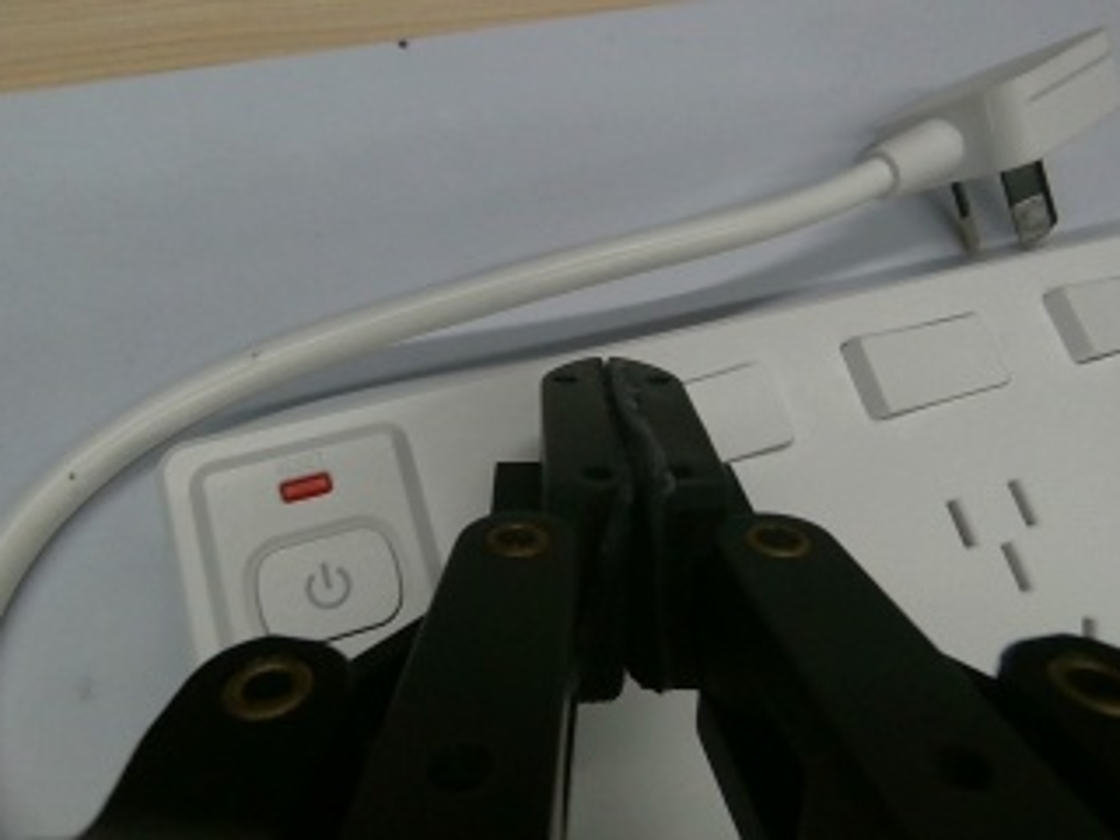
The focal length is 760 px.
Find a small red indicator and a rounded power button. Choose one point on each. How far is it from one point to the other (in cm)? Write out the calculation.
Small red indicator: pixel (309, 488), depth ≈ 10.2 cm
Rounded power button: pixel (330, 586), depth ≈ 9.8 cm
Gap in the image plane ≈ 1.3 cm
Depth gap = 10.2 - 9.8 = 0.4 cm
Distance = √(gap in the image plane² + depth gap²) = √(1.3² + 0.4²) = 1.4 cm
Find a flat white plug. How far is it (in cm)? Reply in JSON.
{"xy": [1027, 106], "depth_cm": 13.9}
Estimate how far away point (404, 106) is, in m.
0.15
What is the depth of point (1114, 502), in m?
0.13
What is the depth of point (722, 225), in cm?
13.4
